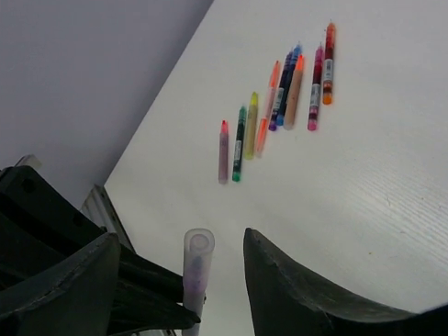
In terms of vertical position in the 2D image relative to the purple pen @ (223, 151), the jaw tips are further down.
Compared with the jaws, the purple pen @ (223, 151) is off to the right.
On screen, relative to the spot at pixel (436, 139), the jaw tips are lower.
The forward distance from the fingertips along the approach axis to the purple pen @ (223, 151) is 0.30 m.
